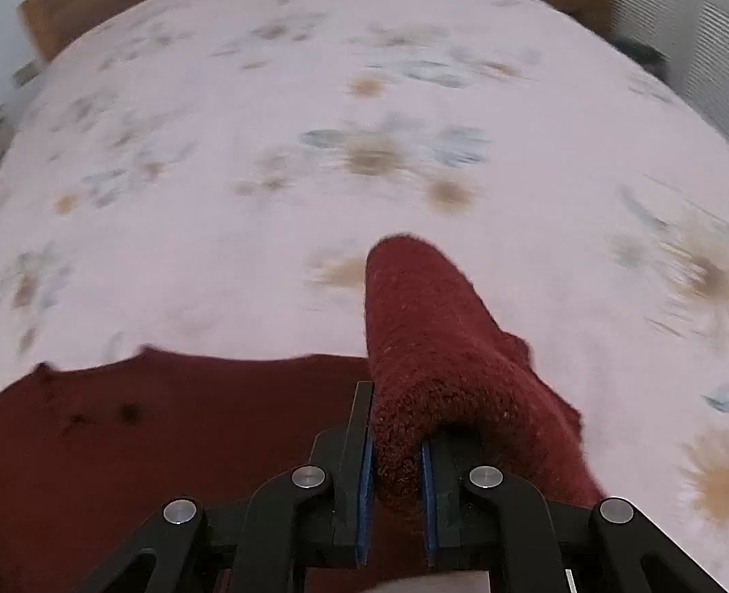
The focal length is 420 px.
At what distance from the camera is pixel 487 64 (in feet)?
1.880

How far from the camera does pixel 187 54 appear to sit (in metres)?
0.871

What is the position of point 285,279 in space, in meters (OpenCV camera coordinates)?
(-0.076, -0.016, 0.399)

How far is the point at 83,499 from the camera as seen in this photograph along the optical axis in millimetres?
297

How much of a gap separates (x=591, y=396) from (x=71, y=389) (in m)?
0.496

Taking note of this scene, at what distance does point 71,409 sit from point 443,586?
1.270ft

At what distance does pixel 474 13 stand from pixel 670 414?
82.8 cm

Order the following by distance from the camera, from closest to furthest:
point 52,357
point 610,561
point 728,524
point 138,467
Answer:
point 610,561 < point 728,524 < point 138,467 < point 52,357

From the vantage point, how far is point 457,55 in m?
0.608

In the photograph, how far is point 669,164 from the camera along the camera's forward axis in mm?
387

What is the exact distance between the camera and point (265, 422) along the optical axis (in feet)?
1.011

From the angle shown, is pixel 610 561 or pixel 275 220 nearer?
pixel 610 561

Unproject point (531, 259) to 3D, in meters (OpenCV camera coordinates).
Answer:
(0.147, -0.032, 0.352)

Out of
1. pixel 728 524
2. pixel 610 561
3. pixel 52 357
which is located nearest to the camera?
pixel 610 561

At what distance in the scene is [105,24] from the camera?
1.099 metres

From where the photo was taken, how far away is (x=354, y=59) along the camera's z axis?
0.660m

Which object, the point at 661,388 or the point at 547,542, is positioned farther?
the point at 661,388

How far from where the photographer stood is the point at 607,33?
1.203 metres

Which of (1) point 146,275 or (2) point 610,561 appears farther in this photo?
(1) point 146,275

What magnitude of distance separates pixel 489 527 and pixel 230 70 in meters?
0.921

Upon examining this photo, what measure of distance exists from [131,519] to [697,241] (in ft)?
1.916

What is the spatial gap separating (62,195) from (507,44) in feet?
2.842

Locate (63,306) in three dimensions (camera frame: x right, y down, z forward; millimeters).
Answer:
(-403, 17, 460)
